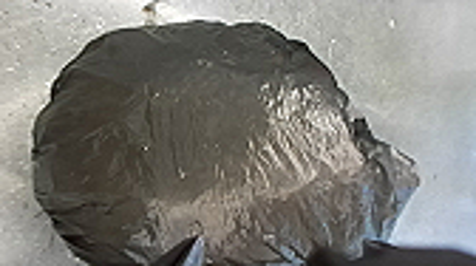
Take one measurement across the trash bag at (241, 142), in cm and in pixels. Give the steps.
True span ≈ 28.6 cm
Edges: (35, 142), (383, 142)
Span in pixels = 383 − 35 = 348 px
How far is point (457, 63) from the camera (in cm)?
102.1
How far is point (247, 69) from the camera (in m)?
0.20
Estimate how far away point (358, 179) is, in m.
0.20
